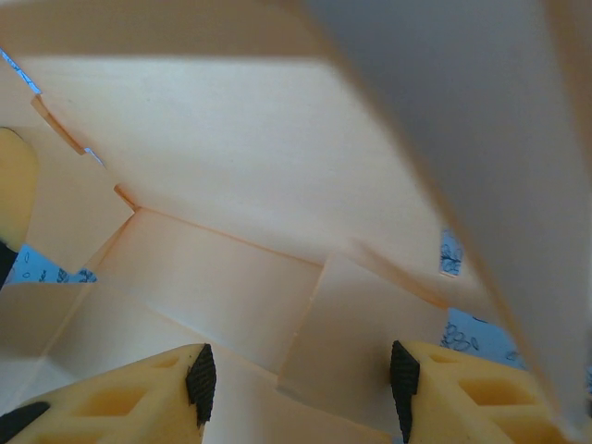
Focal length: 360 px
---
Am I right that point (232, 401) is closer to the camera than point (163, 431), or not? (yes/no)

no

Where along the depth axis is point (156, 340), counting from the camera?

about 5.7 inches

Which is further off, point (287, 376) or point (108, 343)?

point (108, 343)

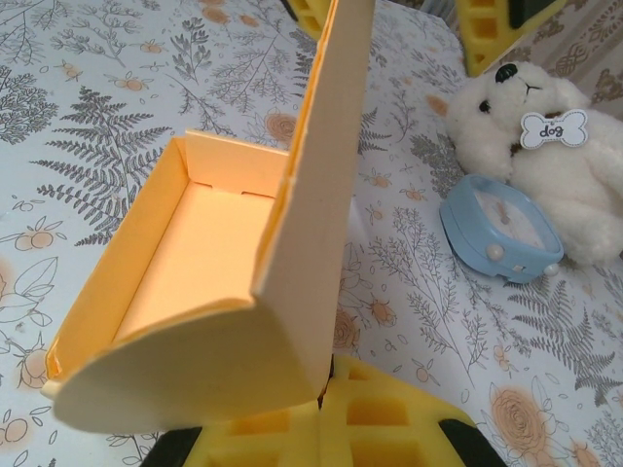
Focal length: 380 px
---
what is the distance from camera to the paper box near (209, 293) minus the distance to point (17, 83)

about -2.1 inches

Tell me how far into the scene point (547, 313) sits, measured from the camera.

about 13.1 inches

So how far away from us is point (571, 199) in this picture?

about 13.6 inches

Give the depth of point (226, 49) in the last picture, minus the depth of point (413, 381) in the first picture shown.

11.9 inches

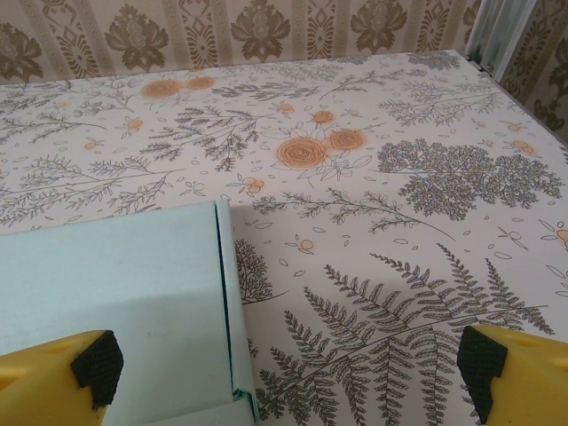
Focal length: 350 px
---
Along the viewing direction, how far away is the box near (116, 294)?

about 5.8 inches

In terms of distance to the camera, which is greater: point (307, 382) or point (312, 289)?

point (312, 289)

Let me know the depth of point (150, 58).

about 16.1 inches

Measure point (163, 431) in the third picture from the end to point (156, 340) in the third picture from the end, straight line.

about 3.6 inches

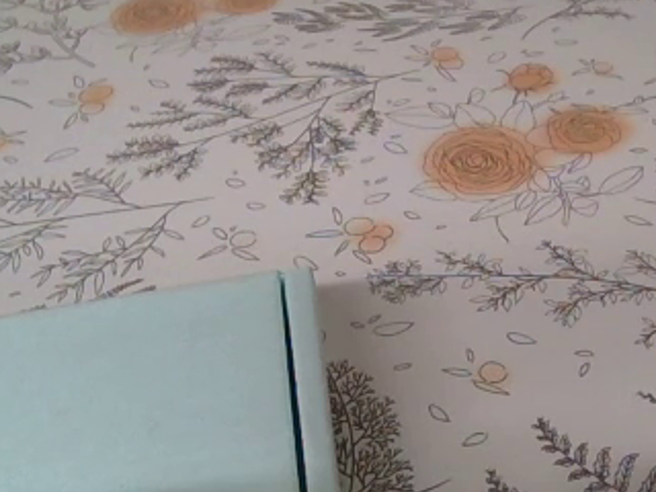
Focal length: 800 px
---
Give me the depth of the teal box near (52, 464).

about 6.2 inches

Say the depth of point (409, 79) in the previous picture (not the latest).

about 14.3 inches

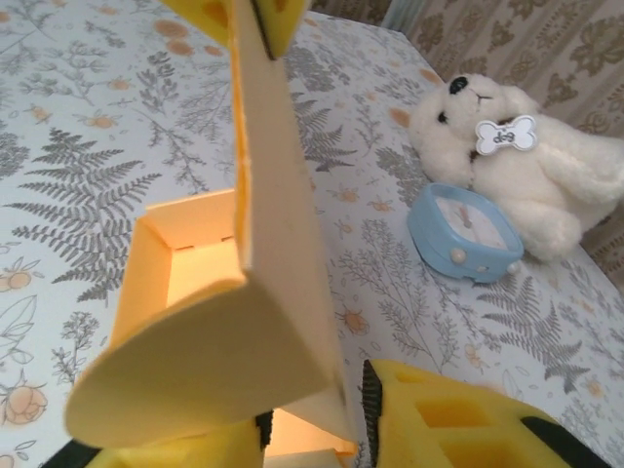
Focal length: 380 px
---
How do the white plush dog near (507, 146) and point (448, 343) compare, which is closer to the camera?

point (448, 343)

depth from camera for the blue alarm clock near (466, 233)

about 13.3 inches

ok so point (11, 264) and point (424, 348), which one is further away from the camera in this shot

point (424, 348)

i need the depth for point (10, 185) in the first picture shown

about 4.6 inches

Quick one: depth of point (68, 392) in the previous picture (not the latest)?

about 6.7 inches

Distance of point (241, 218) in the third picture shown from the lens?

about 9.2 inches

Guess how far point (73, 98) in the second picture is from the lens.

about 10.8 inches

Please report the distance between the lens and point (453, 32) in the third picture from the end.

about 17.0 inches

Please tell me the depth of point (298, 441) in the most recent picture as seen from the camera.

about 7.1 inches

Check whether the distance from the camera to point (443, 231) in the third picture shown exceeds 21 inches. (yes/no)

no

